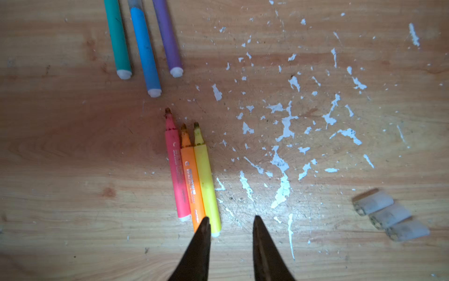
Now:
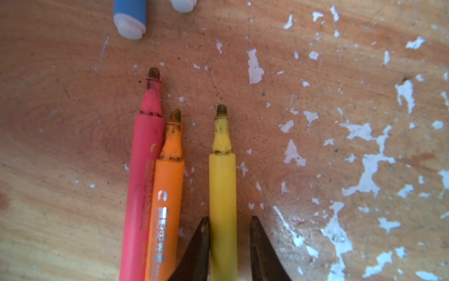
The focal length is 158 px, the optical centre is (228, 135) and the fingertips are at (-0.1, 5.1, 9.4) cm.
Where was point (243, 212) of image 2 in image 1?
[229, 164]
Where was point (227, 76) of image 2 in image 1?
[205, 100]
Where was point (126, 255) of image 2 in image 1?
[178, 198]
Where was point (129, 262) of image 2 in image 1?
[180, 202]
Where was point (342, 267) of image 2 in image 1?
[286, 177]
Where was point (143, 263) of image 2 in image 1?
[187, 198]
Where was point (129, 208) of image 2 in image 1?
[173, 177]
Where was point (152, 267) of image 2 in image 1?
[191, 197]
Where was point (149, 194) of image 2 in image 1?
[181, 165]
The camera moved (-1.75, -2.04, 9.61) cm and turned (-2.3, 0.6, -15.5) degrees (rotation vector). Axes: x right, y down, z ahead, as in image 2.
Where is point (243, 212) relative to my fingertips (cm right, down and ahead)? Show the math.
Same point in image 1: (229, 164)
Lens distortion: small
Without the rotation = (229, 164) rotated by (2.3, -0.6, 15.5) degrees = (220, 157)
Disparity in y = 157 - 212 = -55 px
Pixels from centre = 157 - 135 = 22 px
Depth = (focal length · move down - pixels from centre · move ahead) / disparity = (158 · (-2.04) - 22 · 9.61) / (-55) = (-322.32 - 211.42) / (-55) = -533.74 / (-55) = 9.7 cm
Right of the camera ≈ 0.9 cm
Down from the camera ≈ 4.5 cm
From the fingertips = (right, down, depth) - fingertips = (0.9, 4.5, 9.7) - (-0.1, 5.1, 9.4) = (1.0, -0.6, 0.3) cm
If I closed now, would that point be between the fingertips? maybe
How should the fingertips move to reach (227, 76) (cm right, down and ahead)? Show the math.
Same point in image 1: (205, 100)
Lens distortion: small, but non-square pixels can throw off triangulation
Depth by eye ≈ 9.7 cm
Right of the camera ≈ 0.0 cm
Down from the camera ≈ -3.3 cm
From the fingertips = (right, down, depth) - fingertips = (0.0, -3.3, 9.7) - (-0.1, 5.1, 9.4) = (0.1, -8.4, 0.3) cm
If I closed now, would that point be between the fingertips? no
